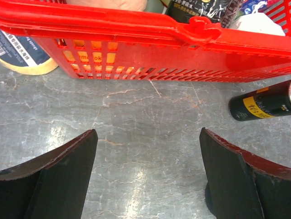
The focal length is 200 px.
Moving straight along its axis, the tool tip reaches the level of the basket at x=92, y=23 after 4 centimeters.
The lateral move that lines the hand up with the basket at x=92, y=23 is 3 centimeters left.
